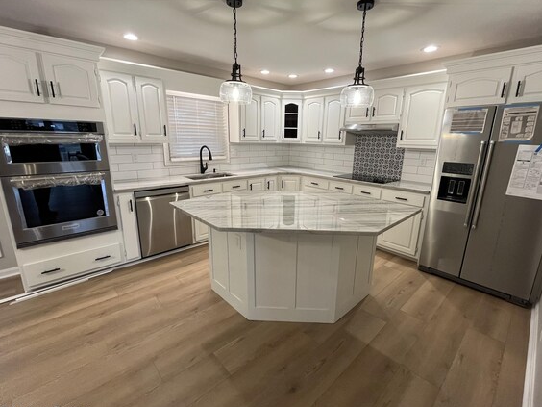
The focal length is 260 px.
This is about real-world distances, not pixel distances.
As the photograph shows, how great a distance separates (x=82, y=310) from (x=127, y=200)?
45.8 inches

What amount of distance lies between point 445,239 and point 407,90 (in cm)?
188

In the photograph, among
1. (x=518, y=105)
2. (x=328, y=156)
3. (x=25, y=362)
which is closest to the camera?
(x=25, y=362)

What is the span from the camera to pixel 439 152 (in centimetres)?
268

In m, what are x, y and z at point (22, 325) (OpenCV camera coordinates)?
(-2.00, 0.98, 2.12)

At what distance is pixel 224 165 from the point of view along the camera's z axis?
4.36 m

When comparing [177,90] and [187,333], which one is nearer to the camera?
[187,333]

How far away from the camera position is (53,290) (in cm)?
258

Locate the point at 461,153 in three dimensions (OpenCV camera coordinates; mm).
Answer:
(1923, -504, 2534)

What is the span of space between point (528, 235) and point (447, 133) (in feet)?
3.88

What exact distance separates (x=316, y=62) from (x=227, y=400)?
3.75 meters

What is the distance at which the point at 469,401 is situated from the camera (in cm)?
150

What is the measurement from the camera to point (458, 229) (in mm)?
2656

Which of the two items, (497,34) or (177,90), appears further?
(177,90)

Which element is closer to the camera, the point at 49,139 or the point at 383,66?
the point at 49,139

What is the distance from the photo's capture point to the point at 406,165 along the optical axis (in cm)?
359

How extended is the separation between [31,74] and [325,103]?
358cm

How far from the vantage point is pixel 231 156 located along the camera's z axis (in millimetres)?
4427

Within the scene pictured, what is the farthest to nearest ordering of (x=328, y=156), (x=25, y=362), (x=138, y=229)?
(x=328, y=156)
(x=138, y=229)
(x=25, y=362)

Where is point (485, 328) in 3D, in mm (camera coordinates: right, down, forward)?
(1777, 1031, 2083)

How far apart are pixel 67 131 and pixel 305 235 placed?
7.90ft

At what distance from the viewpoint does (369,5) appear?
190 cm

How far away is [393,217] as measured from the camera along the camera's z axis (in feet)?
5.87
